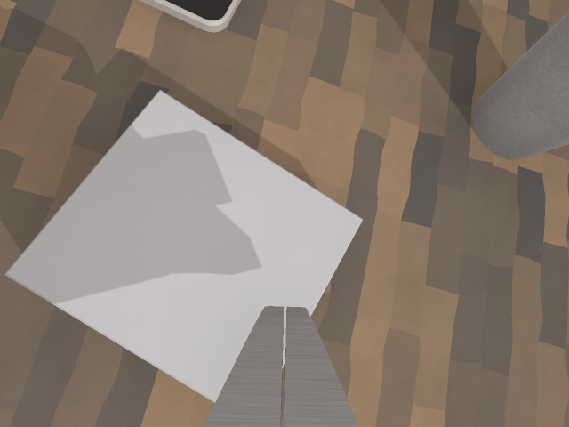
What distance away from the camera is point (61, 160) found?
0.172 metres

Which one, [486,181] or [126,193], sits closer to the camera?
[126,193]

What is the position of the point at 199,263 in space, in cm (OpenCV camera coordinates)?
(-3.4, 2.0, 14.6)

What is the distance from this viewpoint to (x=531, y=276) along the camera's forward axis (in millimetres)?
204

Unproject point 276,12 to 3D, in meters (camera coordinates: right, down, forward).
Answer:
(-0.005, -0.118, 0.213)

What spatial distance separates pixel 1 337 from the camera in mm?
152

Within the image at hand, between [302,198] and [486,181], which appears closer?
[302,198]

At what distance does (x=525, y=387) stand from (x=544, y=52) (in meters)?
0.165

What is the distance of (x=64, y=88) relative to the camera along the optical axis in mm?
180

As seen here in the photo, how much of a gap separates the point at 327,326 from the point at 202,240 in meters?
0.076

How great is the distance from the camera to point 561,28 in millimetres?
160

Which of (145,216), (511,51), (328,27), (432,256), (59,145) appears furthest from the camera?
(511,51)

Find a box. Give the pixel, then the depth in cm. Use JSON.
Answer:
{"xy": [186, 245], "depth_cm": 14.7}

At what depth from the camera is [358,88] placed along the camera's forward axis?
0.694 feet

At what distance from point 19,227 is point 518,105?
246 mm

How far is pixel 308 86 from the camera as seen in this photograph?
20.6cm

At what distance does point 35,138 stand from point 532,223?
0.269 m

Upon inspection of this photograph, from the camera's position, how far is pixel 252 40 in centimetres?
20.6
